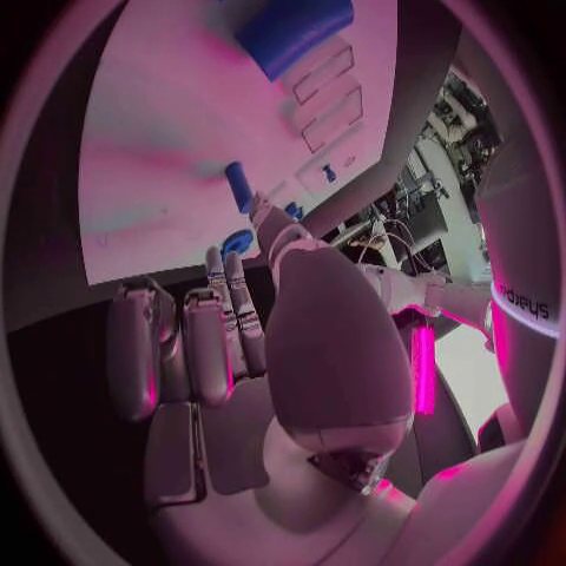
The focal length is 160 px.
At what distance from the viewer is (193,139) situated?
93 millimetres

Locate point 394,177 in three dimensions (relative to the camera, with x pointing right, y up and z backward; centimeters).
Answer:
(41.2, 30.1, -42.9)

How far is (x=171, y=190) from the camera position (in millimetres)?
119

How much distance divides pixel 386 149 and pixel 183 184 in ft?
1.20

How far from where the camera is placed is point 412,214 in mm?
1156

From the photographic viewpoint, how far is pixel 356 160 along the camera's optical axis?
0.770 feet

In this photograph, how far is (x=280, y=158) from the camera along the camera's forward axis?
0.534ft

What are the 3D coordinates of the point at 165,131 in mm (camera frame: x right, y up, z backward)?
(-78, 84, -74)

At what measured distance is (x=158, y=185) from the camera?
106 mm

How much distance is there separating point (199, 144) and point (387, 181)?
0.59 m

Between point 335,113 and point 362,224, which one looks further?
point 362,224

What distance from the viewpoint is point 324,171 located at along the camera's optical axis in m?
0.22

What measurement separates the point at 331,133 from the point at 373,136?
117mm

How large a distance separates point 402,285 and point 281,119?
0.44 m

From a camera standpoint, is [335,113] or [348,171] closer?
[335,113]

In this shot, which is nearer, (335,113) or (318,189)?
(335,113)

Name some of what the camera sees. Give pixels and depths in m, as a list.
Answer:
- peg (238, 184): 0.122 m

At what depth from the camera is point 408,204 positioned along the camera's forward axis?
3.819ft
